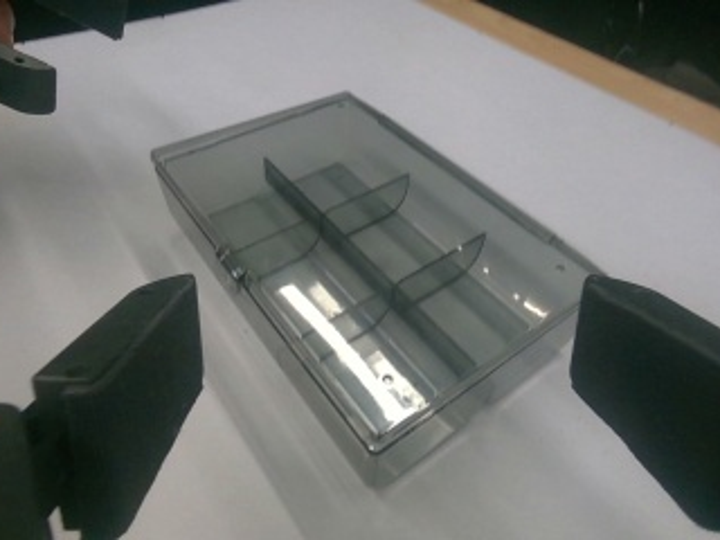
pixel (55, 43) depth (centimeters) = 43
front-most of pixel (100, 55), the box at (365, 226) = box at (365, 226)
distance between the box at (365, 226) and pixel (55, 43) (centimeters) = 36
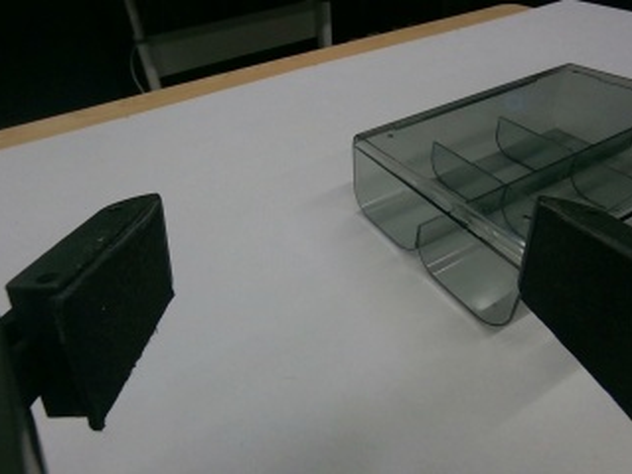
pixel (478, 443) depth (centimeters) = 16
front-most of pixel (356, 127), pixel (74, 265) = pixel (74, 265)
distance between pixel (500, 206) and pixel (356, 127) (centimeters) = 15
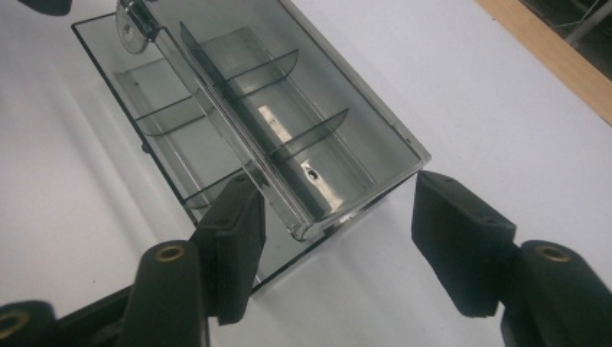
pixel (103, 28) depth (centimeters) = 19
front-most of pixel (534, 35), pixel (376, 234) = pixel (376, 234)
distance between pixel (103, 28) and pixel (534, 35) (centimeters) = 43
